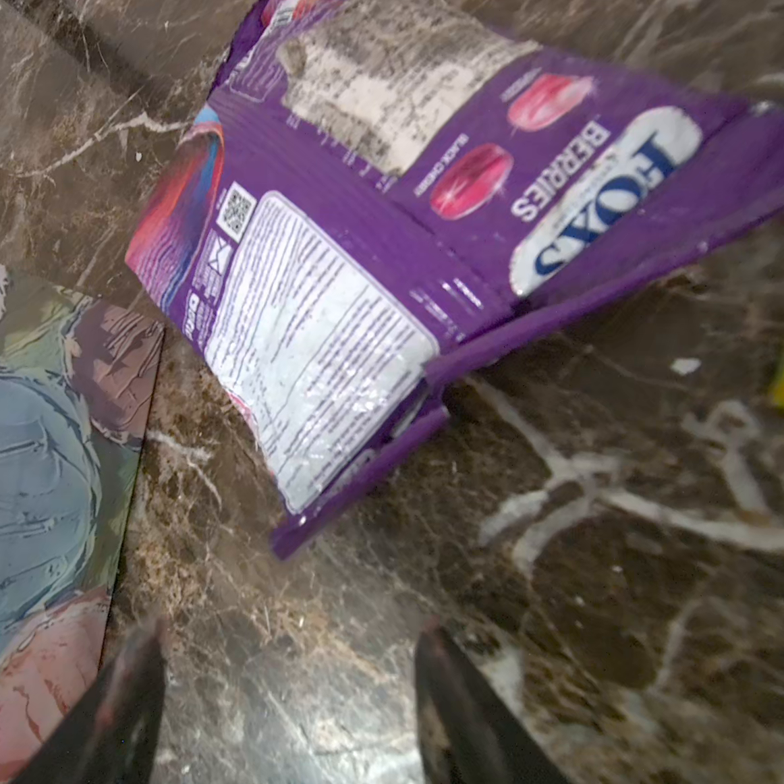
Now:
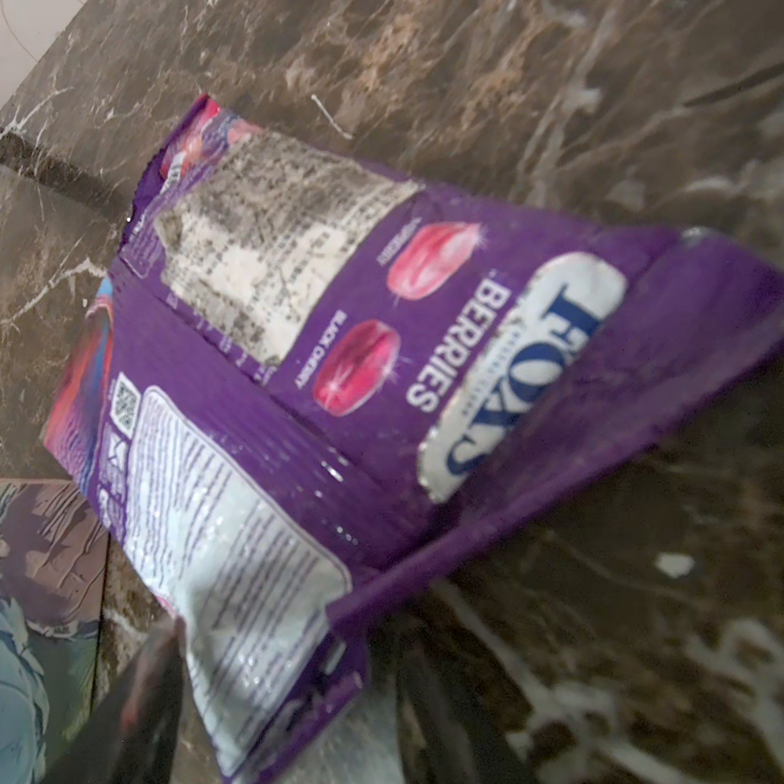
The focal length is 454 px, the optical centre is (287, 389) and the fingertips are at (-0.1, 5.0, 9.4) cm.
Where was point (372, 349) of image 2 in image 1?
[487, 168]
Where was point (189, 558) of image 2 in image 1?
[289, 338]
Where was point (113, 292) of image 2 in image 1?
[219, 118]
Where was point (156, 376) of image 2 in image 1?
[276, 182]
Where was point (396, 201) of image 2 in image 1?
[520, 52]
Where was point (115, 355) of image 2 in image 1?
[226, 169]
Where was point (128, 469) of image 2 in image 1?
[229, 270]
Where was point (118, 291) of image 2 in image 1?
[225, 116]
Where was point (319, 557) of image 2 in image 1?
[415, 331]
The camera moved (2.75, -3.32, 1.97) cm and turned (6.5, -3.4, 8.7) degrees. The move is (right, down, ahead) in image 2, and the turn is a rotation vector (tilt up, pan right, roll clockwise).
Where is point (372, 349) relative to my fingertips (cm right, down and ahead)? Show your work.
Match in image 1: (487, 168)
Lens distortion: small, but non-square pixels can throw off triangulation
Depth by eye ≈ 8.0 cm
Right of the camera = (x - centre x) × depth / focal length = (372 - 287) × 8.0 / 454 = 1.5 cm
Down from the camera = (y - centre y) × depth / focal length = (349 - 389) × 8.0 / 454 = -0.7 cm
Offset = (right, down, depth) - fingertips = (1.5, -0.7, 8.0) - (-0.1, 5.0, 9.4) = (1.6, -5.7, -1.4) cm
Would closing now pinch that exact spot? no
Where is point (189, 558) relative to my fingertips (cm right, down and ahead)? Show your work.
Match in image 1: (289, 338)
Lens distortion: small, but non-square pixels can throw off triangulation
Depth by eye ≈ 9.8 cm
Right of the camera ≈ -2.1 cm
Down from the camera ≈ 3.4 cm
Offset = (right, down, depth) - fingertips = (-2.1, 3.4, 9.8) - (-0.1, 5.0, 9.4) = (-2.0, -1.6, 0.4) cm
Would closing now pinch that exact spot? maybe
